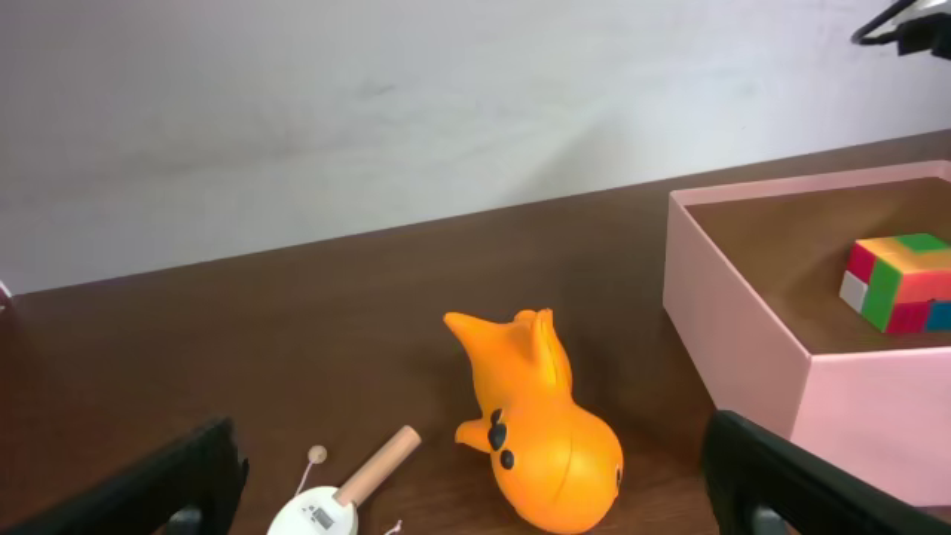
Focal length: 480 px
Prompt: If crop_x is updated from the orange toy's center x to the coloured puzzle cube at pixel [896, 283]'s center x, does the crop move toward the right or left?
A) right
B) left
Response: A

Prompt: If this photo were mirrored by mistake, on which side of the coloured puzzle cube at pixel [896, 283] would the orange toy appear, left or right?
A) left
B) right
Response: B

